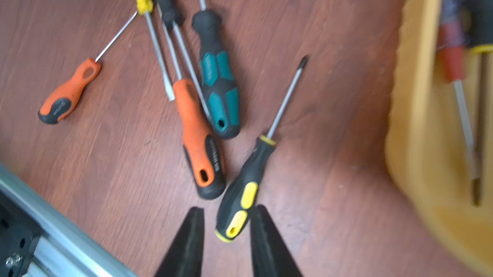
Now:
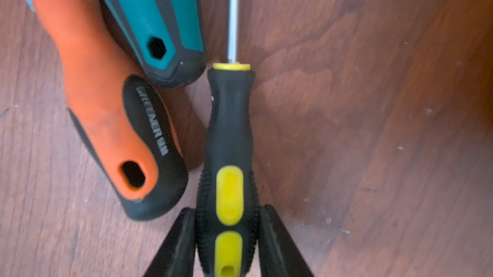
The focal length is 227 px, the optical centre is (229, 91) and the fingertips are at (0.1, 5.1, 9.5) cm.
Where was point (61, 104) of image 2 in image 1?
[173, 142]
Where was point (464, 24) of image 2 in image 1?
[368, 124]
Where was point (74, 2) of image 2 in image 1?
[192, 103]
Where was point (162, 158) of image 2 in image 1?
[216, 172]
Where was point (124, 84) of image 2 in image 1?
[205, 137]
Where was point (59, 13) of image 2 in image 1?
[186, 107]
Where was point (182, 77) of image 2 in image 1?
[229, 135]
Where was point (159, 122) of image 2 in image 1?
[217, 156]
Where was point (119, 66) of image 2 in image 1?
[204, 130]
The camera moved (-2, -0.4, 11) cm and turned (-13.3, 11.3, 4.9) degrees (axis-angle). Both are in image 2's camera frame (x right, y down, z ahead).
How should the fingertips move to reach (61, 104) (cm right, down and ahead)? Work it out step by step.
Match in image 1: (173, 142)
Lens distortion: small
Corrected for the turn = (173, 142) rotated by (13.3, -11.3, -4.9) degrees = (127, 97)
Shift in x = 127 - 61 = 66 px
Pixels from centre = 127 - 229 = -102 px
Depth = (focal length × move right - pixels from centre × move ahead) / shift = (227 × (-2) - (-102) × 11) / 66 = (-454 - (-1122)) / 66 = 668 / 66 = 10.1 cm
Right of the camera = (x - centre x) × depth / focal length = (61 - 229) × 10.1 / 227 = -7.5 cm
Down from the camera = (y - centre y) × depth / focal length = (104 - 91) × 10.1 / 227 = 0.6 cm
From the fingertips = (right, down, depth) - fingertips = (-7.5, 0.6, 10.1) - (0.1, 5.1, 9.5) = (-7.6, -4.5, 0.6) cm
Would the fingertips close on that exact spot? no
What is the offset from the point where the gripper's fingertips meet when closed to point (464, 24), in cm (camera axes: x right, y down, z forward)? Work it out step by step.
Match in image 1: (368, 124)
Lens distortion: small
Corrected for the turn = (368, 124) rotated by (13.3, -11.3, -4.9) degrees = (312, 61)
Shift in x = 312 - 464 = -152 px
Pixels from centre = 312 - 229 = 83 px
Depth = (focal length × move right - pixels from centre × move ahead) / shift = (227 × (-2) - 83 × 11) / (-152) = (-454 - 913) / (-152) = -1367 / (-152) = 9.0 cm
Right of the camera ≈ 9.4 cm
Down from the camera ≈ -2.5 cm
From the fingertips = (right, down, depth) - fingertips = (9.4, -2.5, 9.0) - (0.1, 5.1, 9.5) = (9.3, -7.6, -0.5) cm
Would the fingertips close on that exact spot? no
